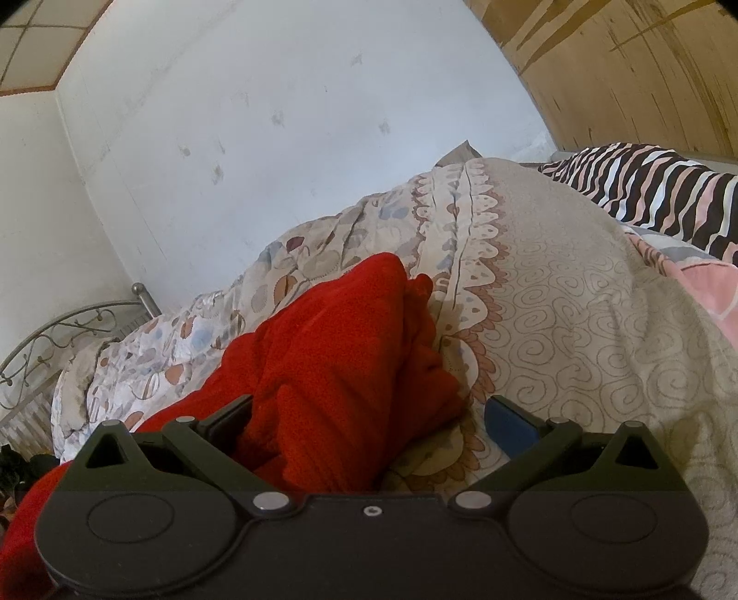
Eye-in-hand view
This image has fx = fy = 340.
3D distance between the point at (x=576, y=331) and the point at (x=546, y=89): 46.6 inches
Distance (the point at (x=452, y=130), the point at (x=282, y=216)): 32.4 inches
sensor-to-point at (x=452, y=130) distance: 47.3 inches
farthest of the point at (x=576, y=331) and the point at (x=546, y=89): the point at (x=546, y=89)
nearer to lens (the point at (x=282, y=216) / the point at (x=453, y=353)): the point at (x=453, y=353)
measured depth of the point at (x=315, y=93): 48.1 inches
direct distance the point at (x=315, y=93)–the point at (x=453, y=353): 56.8 inches
